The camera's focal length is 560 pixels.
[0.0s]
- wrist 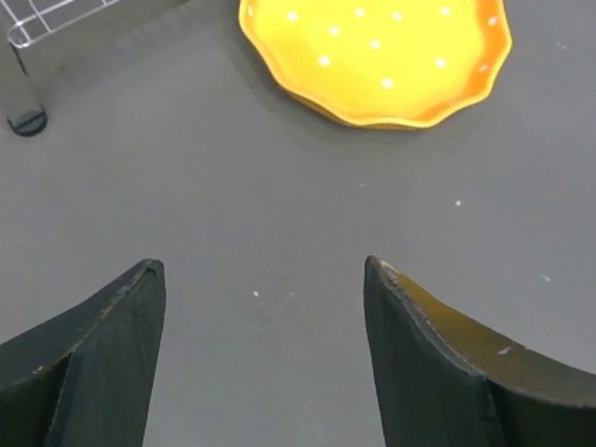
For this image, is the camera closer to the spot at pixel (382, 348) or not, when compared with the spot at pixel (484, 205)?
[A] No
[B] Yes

[B]

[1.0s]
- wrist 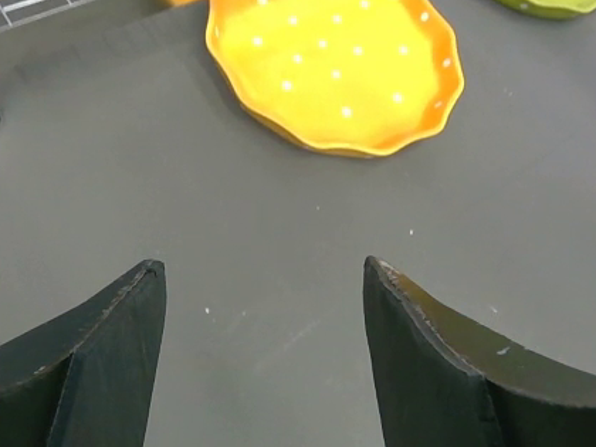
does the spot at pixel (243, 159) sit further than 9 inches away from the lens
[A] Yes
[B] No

[A]

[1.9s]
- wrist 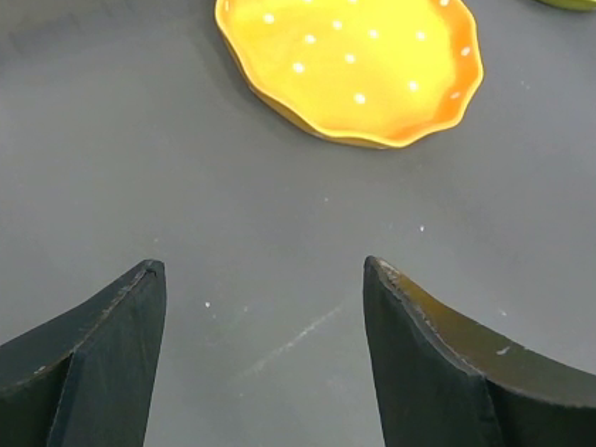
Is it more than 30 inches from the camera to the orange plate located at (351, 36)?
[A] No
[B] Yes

[A]

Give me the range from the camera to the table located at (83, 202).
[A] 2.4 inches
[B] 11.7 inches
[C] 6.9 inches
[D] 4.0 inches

[B]

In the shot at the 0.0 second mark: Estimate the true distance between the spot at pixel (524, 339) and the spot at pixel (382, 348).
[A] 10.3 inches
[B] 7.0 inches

[A]

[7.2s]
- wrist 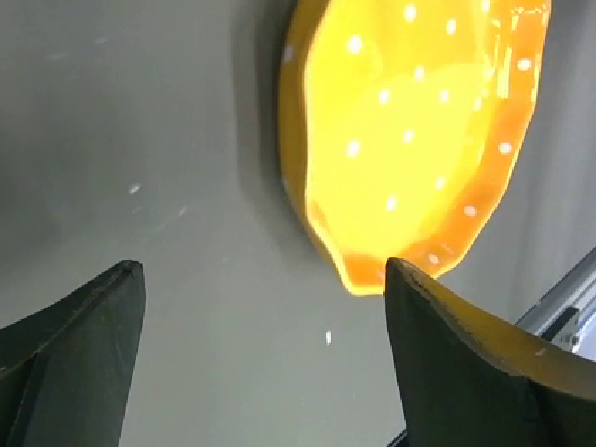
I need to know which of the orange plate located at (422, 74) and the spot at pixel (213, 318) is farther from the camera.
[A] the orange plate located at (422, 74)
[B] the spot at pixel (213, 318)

[A]

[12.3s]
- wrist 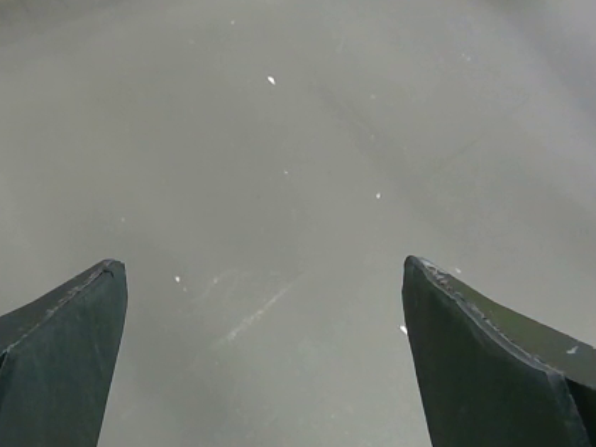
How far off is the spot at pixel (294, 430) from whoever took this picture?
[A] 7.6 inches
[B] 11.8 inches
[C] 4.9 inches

[B]

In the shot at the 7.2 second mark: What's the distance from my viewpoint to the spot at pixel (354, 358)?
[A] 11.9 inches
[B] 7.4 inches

[A]

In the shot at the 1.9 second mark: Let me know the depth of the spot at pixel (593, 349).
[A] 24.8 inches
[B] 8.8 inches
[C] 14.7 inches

[C]

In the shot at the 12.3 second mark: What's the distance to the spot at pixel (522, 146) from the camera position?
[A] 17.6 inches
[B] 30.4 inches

[A]

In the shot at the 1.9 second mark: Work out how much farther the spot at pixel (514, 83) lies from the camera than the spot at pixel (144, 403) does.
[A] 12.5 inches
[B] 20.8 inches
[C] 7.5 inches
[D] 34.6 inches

[A]

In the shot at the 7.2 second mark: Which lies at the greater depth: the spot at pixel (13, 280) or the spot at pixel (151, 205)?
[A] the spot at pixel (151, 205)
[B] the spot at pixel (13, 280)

[A]

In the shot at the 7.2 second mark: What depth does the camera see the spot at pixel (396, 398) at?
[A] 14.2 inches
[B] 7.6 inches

[A]

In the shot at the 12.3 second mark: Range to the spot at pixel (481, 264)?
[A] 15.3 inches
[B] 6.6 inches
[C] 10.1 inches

[A]

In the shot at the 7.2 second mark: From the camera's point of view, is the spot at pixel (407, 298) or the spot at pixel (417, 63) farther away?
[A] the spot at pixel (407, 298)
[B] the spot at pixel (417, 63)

[B]

